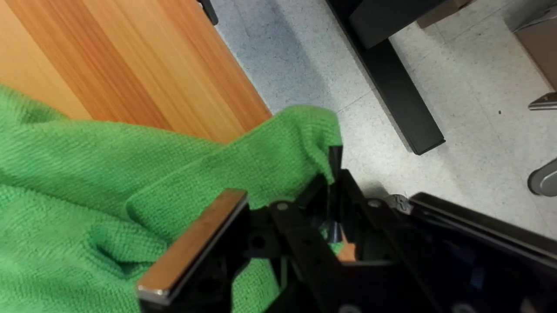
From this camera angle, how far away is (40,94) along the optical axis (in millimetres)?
163

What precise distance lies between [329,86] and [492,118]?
16.34 inches

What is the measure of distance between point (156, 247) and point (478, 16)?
0.90 meters

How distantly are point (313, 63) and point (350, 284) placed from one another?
2.368 feet

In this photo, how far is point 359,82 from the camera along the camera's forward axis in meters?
0.76

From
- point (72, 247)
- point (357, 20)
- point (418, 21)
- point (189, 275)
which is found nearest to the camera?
point (189, 275)

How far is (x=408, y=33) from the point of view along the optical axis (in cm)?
75.8

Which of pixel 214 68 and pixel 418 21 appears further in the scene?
pixel 418 21

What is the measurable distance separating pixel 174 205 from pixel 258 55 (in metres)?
0.65

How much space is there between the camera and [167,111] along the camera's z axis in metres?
0.17

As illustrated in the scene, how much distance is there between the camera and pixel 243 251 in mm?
101

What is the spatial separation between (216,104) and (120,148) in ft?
0.17

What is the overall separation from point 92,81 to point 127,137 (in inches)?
1.54

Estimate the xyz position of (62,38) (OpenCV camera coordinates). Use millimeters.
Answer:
(-108, -59, 160)

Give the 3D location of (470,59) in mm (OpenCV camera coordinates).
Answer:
(464, -235, 771)

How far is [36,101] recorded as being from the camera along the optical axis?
0.16 meters

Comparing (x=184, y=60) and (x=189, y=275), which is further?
(x=184, y=60)

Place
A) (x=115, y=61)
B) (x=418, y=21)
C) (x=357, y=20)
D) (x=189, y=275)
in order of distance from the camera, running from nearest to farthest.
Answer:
1. (x=189, y=275)
2. (x=115, y=61)
3. (x=357, y=20)
4. (x=418, y=21)

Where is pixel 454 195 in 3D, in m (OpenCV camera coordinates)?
(0.445, 0.098, 0.804)

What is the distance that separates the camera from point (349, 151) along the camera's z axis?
0.78 metres

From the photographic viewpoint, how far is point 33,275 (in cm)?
14.1

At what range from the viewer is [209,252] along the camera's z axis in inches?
3.68

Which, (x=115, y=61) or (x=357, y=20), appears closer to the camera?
(x=115, y=61)
